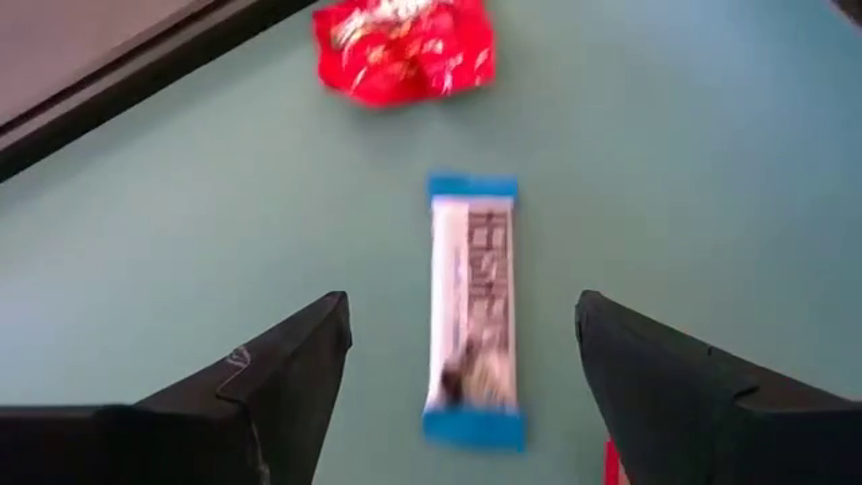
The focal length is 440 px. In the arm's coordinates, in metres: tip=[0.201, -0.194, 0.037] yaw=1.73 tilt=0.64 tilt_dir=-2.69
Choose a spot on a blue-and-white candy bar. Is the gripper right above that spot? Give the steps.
Blue-and-white candy bar: pixel (474, 307)
Spot straight below the gripper: (488, 329)
Error right in the image ≈ -0.005 m
Error up in the image ≈ 0.008 m
Image right, in the arm's axes = (cos(yaw), sin(yaw)) = (cos(1.73), sin(1.73)) = (-0.159, 0.987)
Image up, in the arm's axes = (-sin(yaw), cos(yaw)) = (-0.987, -0.159)
Move = error right × image right + error up × image up = -0.005 × (-0.159, 0.987) + 0.008 × (-0.987, -0.159) = (-0.007, -0.006) m
New position = tip + move = (0.201, -0.194) + (-0.007, -0.006) = (0.194, -0.200) m
Length of the move = √((-0.007)² + (-0.006)²) = 0.009 m
Lined up (within 0.02 m)? 0.009 < 0.02, so yes
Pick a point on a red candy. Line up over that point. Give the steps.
Red candy: pixel (402, 47)
Spot straight below the gripper: (488, 329)
Error right in the image ≈ -0.030 m
Error up in the image ≈ 0.113 m
Image right, in the arm's axes = (cos(yaw), sin(yaw)) = (cos(1.73), sin(1.73)) = (-0.159, 0.987)
Image up, in the arm's axes = (-sin(yaw), cos(yaw)) = (-0.987, -0.159)
Move = error right × image right + error up × image up = -0.030 × (-0.159, 0.987) + 0.113 × (-0.987, -0.159) = (-0.107, -0.048) m
New position = tip + move = (0.201, -0.194) + (-0.107, -0.048) = (0.094, -0.242) m
Length of the move = √((-0.107)² + (-0.048)²) = 0.117 m
Lined up before moving (within 0.02 m)? 0.117 ≥ 0.02, so no
